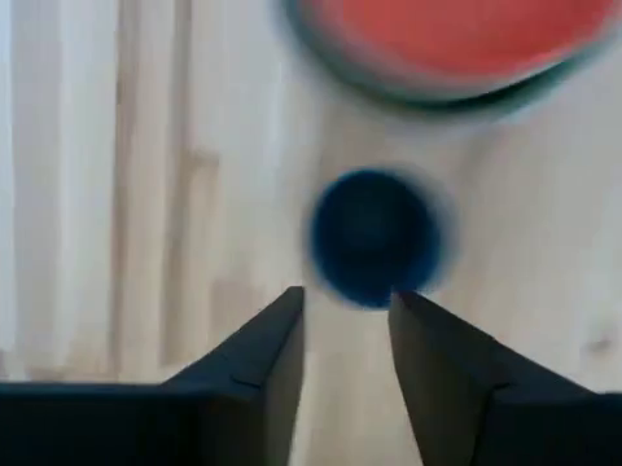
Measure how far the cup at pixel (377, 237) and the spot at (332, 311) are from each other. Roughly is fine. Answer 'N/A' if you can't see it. Somewhere around 7 centimetres.
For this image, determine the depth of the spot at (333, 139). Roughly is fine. That's 32 centimetres.
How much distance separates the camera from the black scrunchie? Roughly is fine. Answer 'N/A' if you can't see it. N/A
